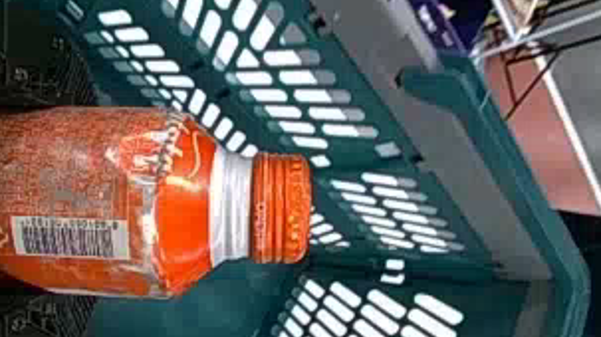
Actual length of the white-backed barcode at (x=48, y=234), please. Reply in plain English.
Physically, the white-backed barcode at (x=48, y=234) is about 1.4 inches in length.
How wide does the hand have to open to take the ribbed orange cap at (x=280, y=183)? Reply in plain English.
The breadth of the ribbed orange cap at (x=280, y=183) is about 0.8 inches.
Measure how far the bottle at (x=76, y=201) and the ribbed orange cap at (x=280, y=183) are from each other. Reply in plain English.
Straight-line distance, the bottle at (x=76, y=201) to the ribbed orange cap at (x=280, y=183): 2.6 inches.
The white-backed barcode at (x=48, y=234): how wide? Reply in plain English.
The white-backed barcode at (x=48, y=234) has a width of 0.5 inches.
